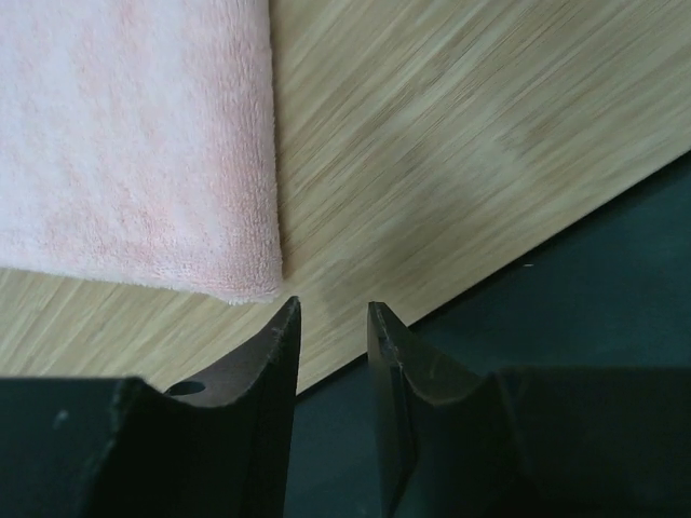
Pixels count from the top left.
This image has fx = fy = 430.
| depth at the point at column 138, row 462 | 3.5 centimeters. |
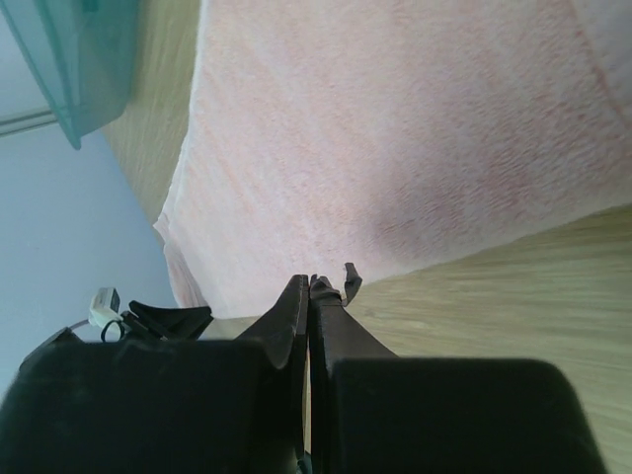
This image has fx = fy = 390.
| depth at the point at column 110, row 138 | 75.1 centimeters. |
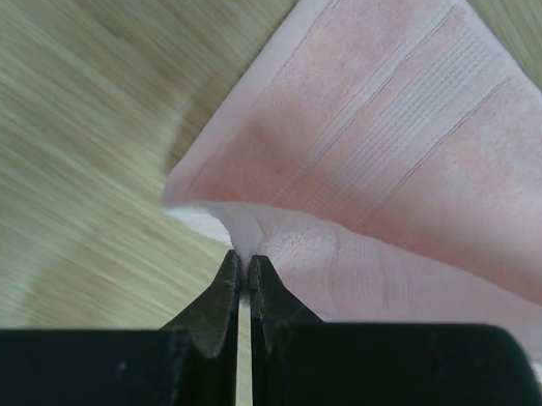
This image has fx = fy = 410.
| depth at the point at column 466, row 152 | 28.5 centimeters. |
